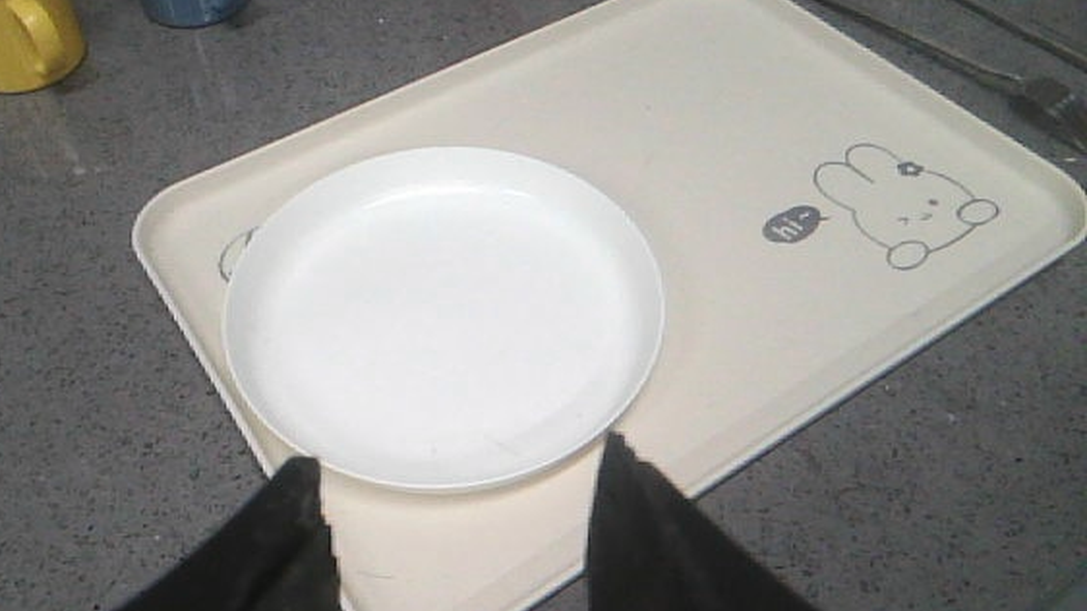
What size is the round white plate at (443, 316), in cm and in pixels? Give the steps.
True size ~ 18.1 cm
Opposite edges: (225, 319), (662, 319)
Size in the image = 662 - 225 = 437 px
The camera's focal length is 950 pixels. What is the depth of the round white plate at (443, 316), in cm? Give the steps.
Distance = focal length * true size / size in the image = 950 * 18.1 / 437 = 39.3 cm
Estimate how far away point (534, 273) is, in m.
0.423
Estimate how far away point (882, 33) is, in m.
0.533
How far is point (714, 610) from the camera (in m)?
0.082
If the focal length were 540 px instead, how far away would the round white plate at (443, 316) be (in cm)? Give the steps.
Distance = focal length * true size / size in the image = 540 * 18.1 / 437 = 22.4 cm
